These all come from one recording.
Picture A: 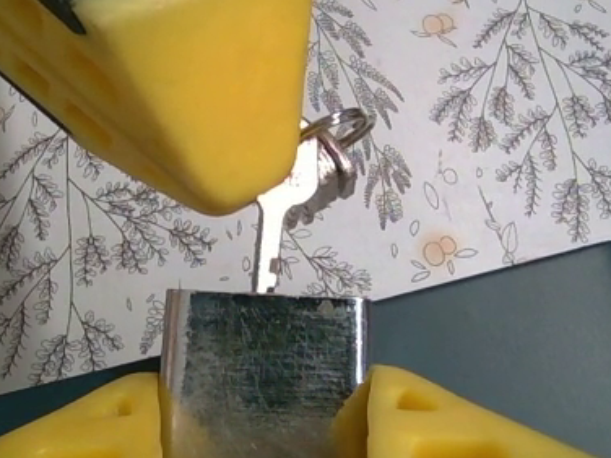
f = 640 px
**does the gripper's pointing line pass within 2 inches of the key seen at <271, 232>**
yep

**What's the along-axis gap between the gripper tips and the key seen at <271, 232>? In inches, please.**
0.7

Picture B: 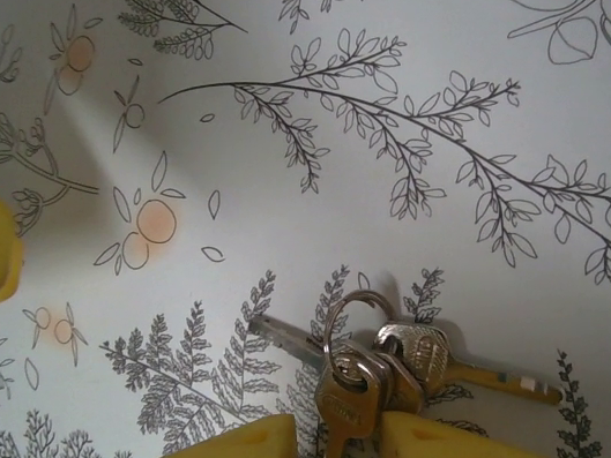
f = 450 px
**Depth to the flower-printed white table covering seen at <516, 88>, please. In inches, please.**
3.5

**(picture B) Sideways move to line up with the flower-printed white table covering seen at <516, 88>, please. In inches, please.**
right: 1.4

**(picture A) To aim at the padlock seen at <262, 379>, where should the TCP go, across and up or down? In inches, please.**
left: 0.0; up: 0.4

